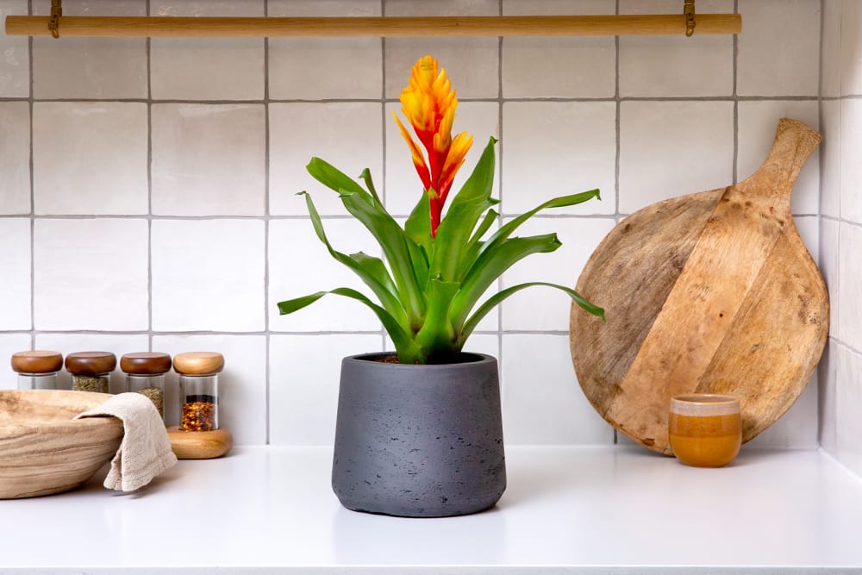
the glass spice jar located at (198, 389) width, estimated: 0.04 meters
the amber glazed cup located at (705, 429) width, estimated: 0.09 meters
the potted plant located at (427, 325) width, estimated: 0.30 meters
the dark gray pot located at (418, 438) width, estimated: 0.15 meters
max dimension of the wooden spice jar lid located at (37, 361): 0.05 meters
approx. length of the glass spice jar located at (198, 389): 0.09 meters
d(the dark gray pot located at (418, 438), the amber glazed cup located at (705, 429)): 0.34 meters
